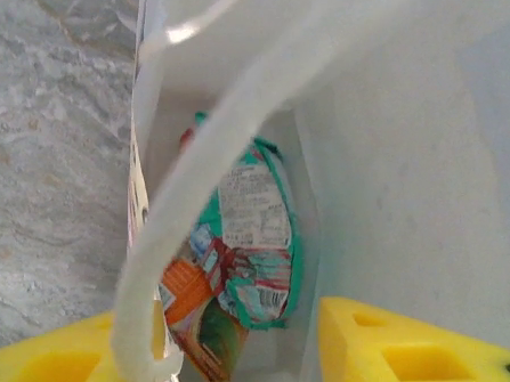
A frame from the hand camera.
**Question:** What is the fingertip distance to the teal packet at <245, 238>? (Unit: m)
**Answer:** roughly 0.199 metres

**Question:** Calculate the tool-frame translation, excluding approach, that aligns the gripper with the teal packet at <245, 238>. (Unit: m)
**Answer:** right: 0.005 metres, down: 0.103 metres

